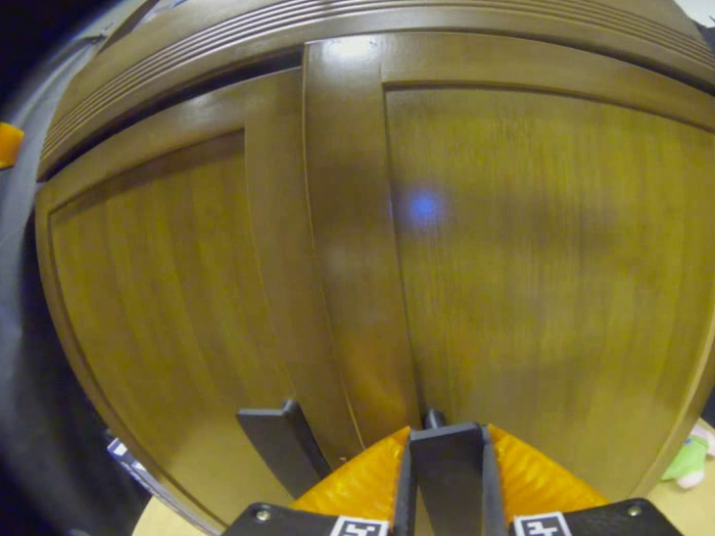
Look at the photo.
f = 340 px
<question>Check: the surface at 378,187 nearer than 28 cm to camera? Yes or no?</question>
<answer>Yes</answer>
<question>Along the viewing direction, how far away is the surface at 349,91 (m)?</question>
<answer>Approximately 0.11 m</answer>
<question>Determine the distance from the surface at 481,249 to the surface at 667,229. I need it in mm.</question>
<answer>Approximately 102 mm</answer>
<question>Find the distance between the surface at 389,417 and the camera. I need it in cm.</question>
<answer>Approximately 13 cm</answer>
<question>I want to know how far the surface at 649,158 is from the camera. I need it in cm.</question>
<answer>Approximately 10 cm</answer>
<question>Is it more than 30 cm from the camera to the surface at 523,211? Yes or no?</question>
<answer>No</answer>
